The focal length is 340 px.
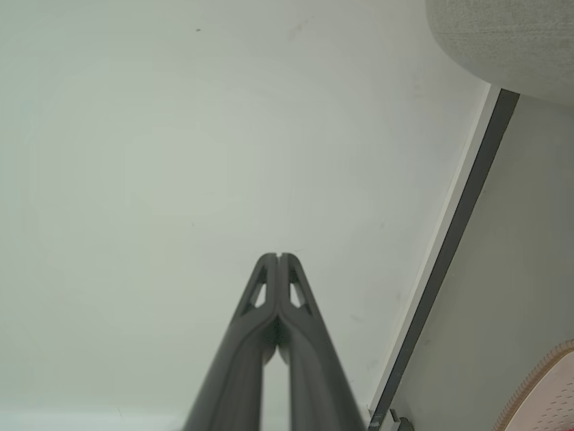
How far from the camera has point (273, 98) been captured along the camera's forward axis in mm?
618

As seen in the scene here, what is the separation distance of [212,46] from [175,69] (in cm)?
7.3

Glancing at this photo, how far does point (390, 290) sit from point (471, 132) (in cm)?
40.6

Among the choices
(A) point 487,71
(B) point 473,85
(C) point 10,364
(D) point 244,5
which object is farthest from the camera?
(C) point 10,364

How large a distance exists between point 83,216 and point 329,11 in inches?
23.84

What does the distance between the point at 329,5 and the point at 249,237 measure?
0.451 metres

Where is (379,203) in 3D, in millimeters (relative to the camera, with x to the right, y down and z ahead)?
(199, -26, 731)

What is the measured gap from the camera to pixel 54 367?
0.880 m

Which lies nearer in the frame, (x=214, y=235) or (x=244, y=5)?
(x=244, y=5)

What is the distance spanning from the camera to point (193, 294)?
2.625 ft

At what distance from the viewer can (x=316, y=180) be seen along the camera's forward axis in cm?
69.5

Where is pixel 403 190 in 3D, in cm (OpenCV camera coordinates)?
(24.7, -5.3, 72.2)

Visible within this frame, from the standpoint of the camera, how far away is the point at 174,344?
0.872 m

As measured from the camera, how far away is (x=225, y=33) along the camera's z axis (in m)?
0.568

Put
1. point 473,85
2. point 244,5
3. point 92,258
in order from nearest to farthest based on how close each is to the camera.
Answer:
point 244,5 → point 473,85 → point 92,258

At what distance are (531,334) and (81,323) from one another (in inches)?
38.76

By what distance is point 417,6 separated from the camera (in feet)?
1.874

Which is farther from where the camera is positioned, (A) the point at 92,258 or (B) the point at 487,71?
(A) the point at 92,258

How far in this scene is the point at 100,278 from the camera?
0.761 meters

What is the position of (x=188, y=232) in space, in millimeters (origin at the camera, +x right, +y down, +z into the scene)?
(-213, 38, 725)

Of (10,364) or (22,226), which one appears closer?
(22,226)

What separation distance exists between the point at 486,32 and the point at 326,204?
1.546ft

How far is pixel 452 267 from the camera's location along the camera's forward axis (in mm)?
811
